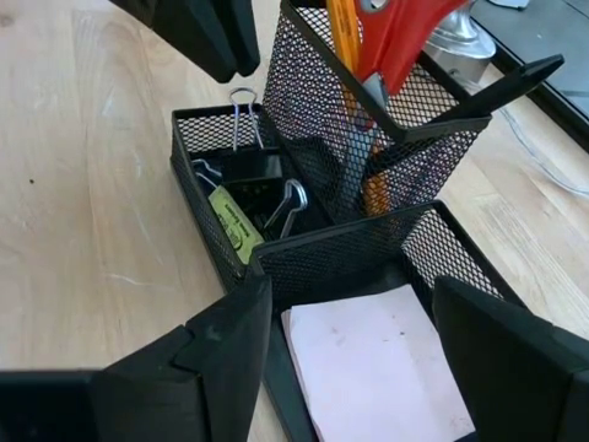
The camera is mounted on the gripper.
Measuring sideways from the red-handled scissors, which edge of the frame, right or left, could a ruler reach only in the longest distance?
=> left
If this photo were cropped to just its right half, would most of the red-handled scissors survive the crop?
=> yes
